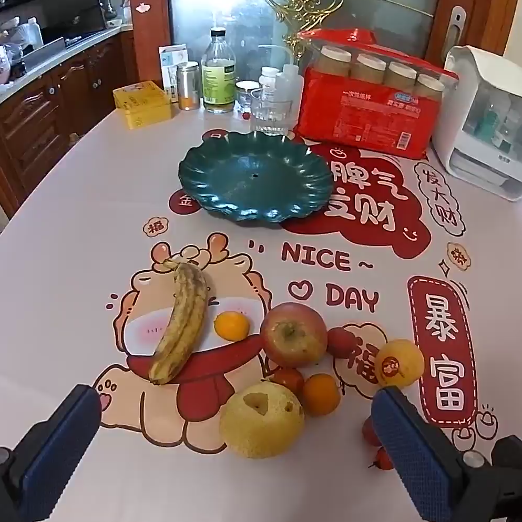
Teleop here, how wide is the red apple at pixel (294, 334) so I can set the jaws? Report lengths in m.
about 0.063 m
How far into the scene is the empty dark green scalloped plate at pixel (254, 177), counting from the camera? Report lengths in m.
about 0.492 m
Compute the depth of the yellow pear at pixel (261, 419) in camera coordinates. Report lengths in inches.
about 9.7 in
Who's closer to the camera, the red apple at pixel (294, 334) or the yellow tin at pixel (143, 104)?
the red apple
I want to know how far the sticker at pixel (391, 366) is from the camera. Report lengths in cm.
about 28.7 cm
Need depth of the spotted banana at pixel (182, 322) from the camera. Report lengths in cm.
about 32.0 cm
